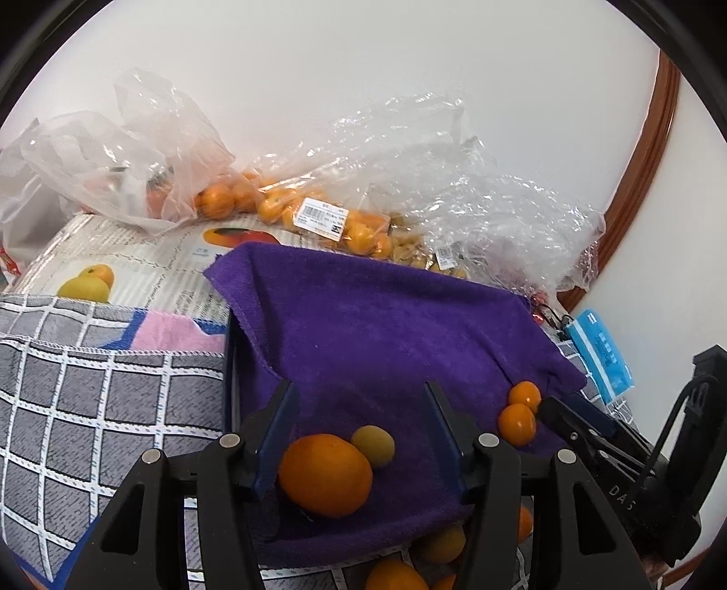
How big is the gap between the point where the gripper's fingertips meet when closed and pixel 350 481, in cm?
4.5

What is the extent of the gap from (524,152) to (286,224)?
1.340 ft

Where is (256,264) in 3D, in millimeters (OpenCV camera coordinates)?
(-77, -38, 196)

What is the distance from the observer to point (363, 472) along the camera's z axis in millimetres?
109

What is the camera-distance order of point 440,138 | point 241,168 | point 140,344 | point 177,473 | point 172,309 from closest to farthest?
1. point 177,473
2. point 140,344
3. point 172,309
4. point 440,138
5. point 241,168

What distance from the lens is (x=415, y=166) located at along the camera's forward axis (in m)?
0.311

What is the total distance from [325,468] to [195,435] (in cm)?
7.5

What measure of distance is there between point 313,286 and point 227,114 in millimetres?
272

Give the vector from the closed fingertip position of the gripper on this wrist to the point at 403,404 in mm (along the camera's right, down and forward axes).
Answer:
(31, 27, 56)

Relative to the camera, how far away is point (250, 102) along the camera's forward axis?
257 mm

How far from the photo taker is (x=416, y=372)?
0.213 meters

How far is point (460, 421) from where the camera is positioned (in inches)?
3.41

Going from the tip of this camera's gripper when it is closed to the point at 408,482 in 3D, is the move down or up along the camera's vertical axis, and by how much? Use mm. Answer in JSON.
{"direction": "down", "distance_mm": 65}

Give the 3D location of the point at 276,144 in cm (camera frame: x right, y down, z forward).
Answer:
(-10.6, -21.9, 29.7)

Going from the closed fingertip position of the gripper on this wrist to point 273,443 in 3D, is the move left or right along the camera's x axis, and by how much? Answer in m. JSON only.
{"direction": "left", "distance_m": 0.027}

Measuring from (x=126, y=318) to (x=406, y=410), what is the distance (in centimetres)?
21.0

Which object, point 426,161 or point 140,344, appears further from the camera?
point 426,161

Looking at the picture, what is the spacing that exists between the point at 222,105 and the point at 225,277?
27.3 centimetres

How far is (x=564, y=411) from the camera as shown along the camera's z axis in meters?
0.139

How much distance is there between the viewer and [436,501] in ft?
0.457

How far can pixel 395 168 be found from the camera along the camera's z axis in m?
0.306

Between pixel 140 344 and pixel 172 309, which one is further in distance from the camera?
pixel 172 309

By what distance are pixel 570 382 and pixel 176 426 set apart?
1.149 ft

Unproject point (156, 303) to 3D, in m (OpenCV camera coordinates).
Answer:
(-0.151, -0.009, 0.168)

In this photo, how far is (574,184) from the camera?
398 millimetres

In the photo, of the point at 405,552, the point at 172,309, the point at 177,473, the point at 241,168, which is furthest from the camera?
the point at 241,168

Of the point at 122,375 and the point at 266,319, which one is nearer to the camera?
the point at 122,375
